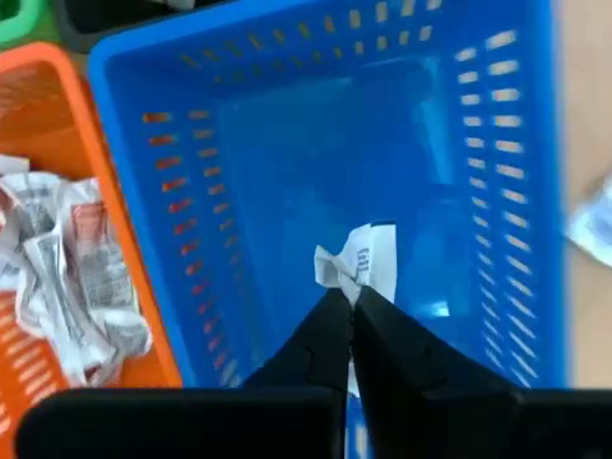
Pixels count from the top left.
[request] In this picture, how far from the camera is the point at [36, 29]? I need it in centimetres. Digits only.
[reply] 10.7
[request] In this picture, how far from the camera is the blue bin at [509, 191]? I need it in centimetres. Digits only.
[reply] 12.0
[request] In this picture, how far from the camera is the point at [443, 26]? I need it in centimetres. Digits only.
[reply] 12.4
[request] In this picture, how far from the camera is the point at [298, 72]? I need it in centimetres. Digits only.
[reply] 14.5
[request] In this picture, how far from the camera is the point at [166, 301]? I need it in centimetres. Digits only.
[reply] 12.4
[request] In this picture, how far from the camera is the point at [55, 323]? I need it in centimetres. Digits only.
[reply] 17.2
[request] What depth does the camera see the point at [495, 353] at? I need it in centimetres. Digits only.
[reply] 15.5
